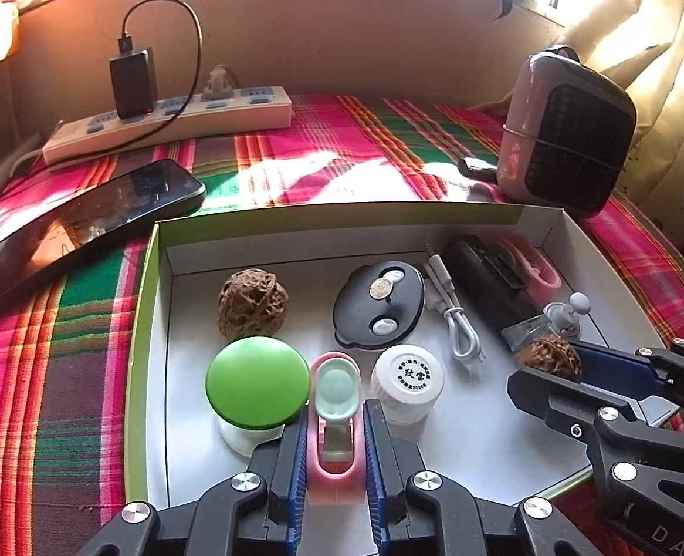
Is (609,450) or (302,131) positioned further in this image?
(302,131)

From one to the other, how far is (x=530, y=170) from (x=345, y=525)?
26.3cm

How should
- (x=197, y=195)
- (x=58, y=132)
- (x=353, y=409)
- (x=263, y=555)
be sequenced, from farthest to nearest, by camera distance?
(x=58, y=132) > (x=197, y=195) > (x=353, y=409) > (x=263, y=555)

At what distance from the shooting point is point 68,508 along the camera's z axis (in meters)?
0.09

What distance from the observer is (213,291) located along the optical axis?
167 mm

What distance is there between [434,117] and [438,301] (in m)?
0.33

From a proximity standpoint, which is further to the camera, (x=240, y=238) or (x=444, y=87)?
(x=444, y=87)

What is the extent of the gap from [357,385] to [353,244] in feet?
0.30

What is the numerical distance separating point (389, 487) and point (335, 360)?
0.05 m

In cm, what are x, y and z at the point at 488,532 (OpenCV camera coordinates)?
(3.2, 5.3, 5.9)

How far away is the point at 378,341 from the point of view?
0.456 feet

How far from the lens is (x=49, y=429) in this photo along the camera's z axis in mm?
106

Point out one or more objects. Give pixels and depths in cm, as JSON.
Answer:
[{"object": "phone", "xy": [93, 220], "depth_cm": 18.7}, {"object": "shallow white box", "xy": [168, 248], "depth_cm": 15.9}, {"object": "white cap", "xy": [407, 378], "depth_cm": 12.5}, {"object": "green-topped jar", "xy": [257, 384], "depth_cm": 10.4}]

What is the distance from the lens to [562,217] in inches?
8.05

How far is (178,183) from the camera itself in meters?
0.22

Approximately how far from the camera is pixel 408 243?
0.20m

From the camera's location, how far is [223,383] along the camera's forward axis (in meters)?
0.10

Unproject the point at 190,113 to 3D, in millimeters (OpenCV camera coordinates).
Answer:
(-136, -154, 288)
